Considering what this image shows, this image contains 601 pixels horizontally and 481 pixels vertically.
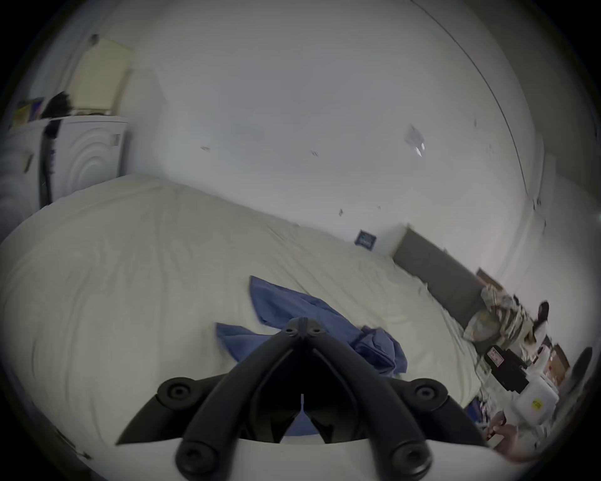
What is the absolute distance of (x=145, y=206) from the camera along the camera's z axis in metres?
0.56

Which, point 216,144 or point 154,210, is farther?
point 216,144

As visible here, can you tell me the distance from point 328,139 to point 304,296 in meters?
0.95

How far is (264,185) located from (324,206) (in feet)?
1.37

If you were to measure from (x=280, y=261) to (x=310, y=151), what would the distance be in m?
0.73

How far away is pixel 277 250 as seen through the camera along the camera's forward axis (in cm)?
73.4

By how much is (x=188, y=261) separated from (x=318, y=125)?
3.332 ft

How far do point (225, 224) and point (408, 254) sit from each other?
124.6cm

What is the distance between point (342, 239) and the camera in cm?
131.6

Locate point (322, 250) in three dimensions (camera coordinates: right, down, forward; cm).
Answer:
(11.3, 5.3, 93.8)

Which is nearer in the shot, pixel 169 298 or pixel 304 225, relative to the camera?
pixel 169 298

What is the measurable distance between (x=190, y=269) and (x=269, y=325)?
0.25 metres

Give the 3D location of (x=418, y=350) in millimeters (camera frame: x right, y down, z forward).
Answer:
(410, 385, 458)

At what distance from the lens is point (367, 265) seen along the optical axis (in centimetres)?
99.9

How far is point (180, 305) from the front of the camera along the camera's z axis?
1.007 ft

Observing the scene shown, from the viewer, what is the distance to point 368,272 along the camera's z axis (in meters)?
0.91

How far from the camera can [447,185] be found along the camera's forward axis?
130.3 centimetres

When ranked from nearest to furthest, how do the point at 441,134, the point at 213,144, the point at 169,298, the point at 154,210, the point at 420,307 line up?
1. the point at 169,298
2. the point at 154,210
3. the point at 420,307
4. the point at 213,144
5. the point at 441,134

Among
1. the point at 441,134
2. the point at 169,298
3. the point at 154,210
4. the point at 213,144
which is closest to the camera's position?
the point at 169,298

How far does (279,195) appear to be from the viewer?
1.10 metres

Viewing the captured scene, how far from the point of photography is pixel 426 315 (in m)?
0.68

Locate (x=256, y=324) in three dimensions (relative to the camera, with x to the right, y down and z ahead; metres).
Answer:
(-0.099, 0.187, 0.364)

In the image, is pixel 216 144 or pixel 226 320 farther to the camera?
pixel 216 144
